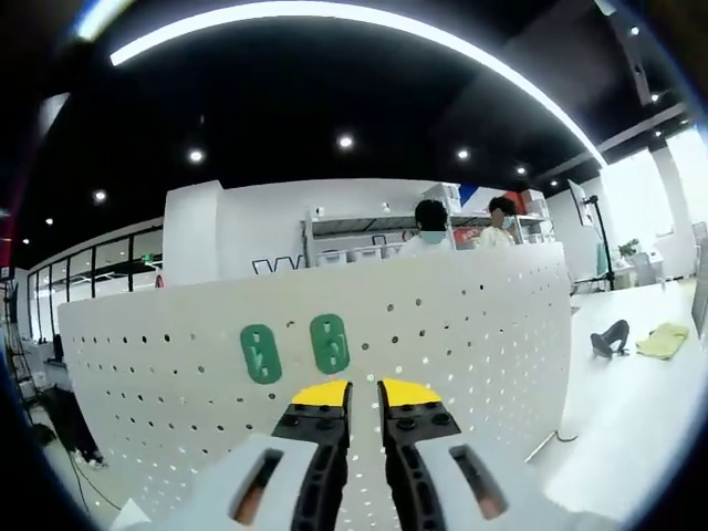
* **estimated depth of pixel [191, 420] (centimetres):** 12.3
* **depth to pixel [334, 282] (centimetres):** 17.2
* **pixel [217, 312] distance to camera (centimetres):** 14.5
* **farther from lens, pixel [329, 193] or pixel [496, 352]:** pixel [329, 193]
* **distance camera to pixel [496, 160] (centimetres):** 311.4
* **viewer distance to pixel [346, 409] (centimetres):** 8.0
